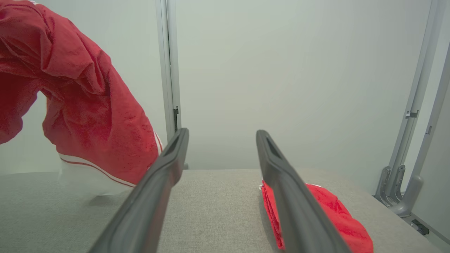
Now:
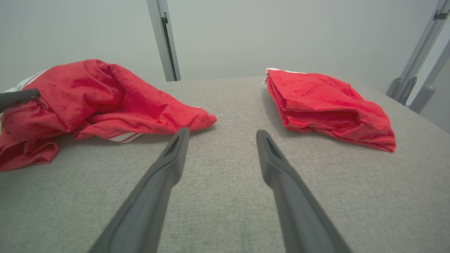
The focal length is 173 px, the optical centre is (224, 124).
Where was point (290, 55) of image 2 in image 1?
[284, 144]
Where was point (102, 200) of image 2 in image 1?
out of view
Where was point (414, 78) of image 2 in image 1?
[402, 166]
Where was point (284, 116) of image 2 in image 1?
[277, 237]
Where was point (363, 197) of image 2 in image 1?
out of view
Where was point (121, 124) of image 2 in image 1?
hidden
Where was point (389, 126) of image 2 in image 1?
[371, 251]
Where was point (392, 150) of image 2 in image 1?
out of view
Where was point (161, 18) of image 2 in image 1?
[173, 110]
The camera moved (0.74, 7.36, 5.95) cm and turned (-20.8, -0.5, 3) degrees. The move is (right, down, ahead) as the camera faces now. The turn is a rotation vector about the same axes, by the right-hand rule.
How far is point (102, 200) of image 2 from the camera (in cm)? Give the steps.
Same point in image 1: out of view, so can't triangulate
Estimated depth ~ 17.8 cm
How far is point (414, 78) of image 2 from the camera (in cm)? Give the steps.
Same point in image 1: (402, 166)
Lens distortion: too large to triangulate
Estimated depth ~ 72.4 cm
